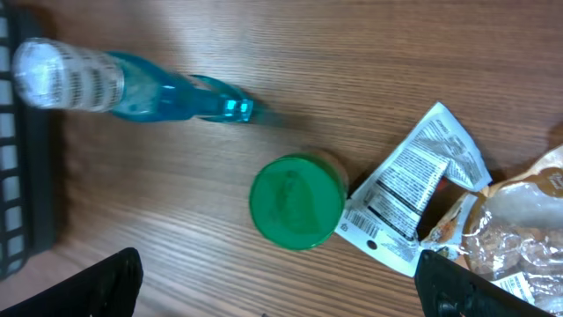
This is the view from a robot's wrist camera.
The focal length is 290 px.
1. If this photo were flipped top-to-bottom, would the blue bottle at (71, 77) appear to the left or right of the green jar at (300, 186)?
left
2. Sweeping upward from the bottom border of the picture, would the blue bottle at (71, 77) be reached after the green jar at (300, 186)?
yes
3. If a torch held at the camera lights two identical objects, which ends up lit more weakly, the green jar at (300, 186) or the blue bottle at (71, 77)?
the green jar
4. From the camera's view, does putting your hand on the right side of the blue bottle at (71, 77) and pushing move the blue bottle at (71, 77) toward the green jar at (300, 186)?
no
